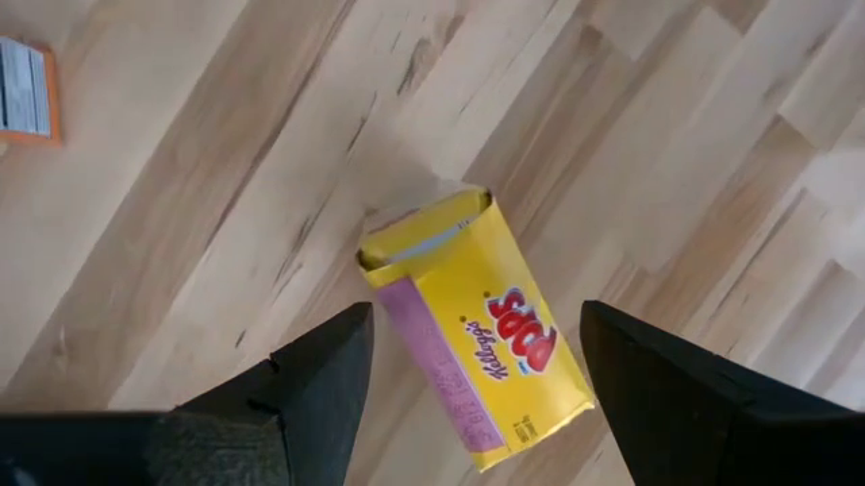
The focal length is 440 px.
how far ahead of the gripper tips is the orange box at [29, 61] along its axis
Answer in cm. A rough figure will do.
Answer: 10 centimeters
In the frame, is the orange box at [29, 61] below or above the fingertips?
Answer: above
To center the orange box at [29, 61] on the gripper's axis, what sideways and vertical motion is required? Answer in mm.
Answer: left 183 millimeters, up 63 millimeters
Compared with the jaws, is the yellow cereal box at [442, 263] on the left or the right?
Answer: left
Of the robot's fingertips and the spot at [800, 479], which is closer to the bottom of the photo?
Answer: the spot at [800, 479]
